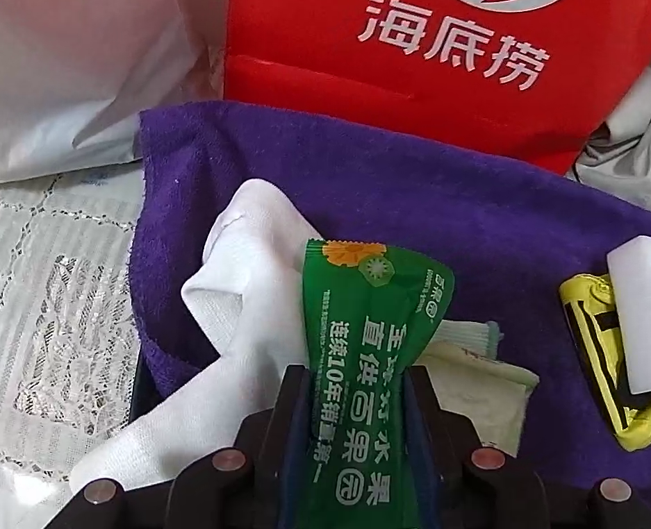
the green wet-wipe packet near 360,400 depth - 0.123m
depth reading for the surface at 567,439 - 0.176m
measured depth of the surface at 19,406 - 0.138m
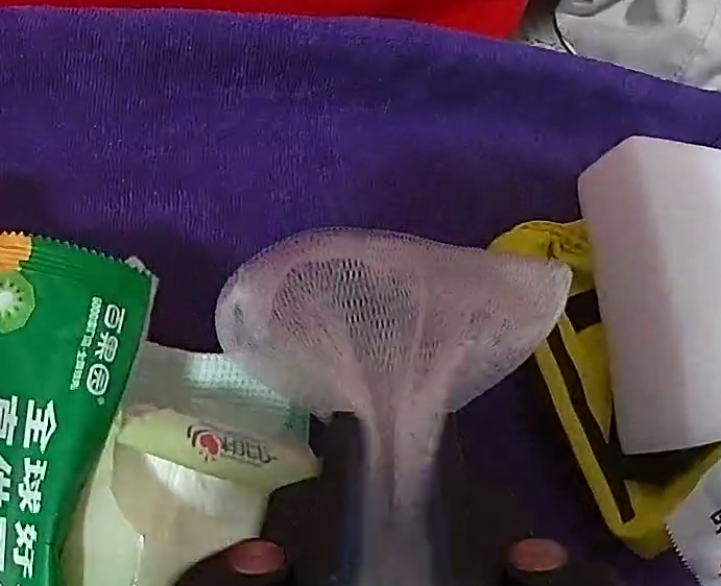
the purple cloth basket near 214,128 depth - 0.187m
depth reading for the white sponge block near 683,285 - 0.141m
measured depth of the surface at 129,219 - 0.173m
